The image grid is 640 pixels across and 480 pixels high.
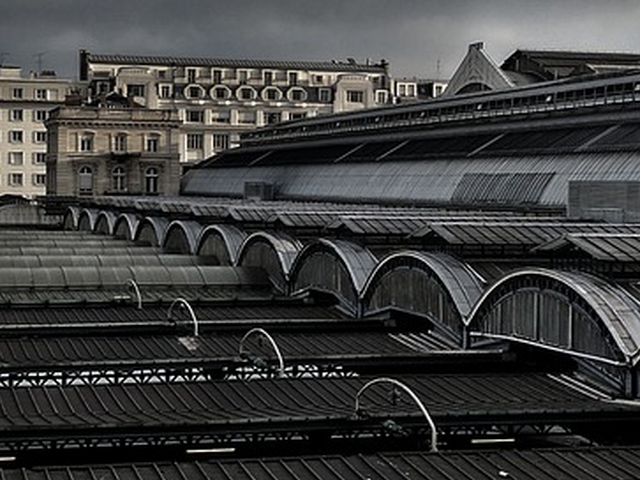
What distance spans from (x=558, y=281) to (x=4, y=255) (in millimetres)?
50100

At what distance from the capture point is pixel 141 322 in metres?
53.1

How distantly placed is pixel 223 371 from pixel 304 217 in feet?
95.6

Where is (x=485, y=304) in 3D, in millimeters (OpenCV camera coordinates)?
(5026, 1953, 41286)

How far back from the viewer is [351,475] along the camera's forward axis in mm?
24740

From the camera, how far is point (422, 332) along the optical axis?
46.8 m

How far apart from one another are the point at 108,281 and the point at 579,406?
39.3 meters

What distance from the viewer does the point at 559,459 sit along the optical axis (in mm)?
25859

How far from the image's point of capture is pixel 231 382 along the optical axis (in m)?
35.5

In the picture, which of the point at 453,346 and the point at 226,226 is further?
the point at 226,226

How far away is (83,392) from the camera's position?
3456cm

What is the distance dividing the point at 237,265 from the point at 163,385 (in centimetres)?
3465

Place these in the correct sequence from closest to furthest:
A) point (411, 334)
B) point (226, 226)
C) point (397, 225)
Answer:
point (411, 334) < point (397, 225) < point (226, 226)

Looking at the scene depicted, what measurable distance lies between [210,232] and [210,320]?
987 inches

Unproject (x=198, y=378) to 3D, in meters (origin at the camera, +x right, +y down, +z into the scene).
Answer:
(-3.56, 4.05, 40.42)

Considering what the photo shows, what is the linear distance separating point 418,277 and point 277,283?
61.7ft

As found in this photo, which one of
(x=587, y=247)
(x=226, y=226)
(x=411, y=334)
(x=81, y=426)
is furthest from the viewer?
(x=226, y=226)

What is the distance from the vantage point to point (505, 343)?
40656mm

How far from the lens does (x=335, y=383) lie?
3553cm

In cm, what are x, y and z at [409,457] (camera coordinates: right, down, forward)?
(171, 413, 2602)

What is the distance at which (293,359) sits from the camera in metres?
39.7

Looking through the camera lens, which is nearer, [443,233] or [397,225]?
[443,233]
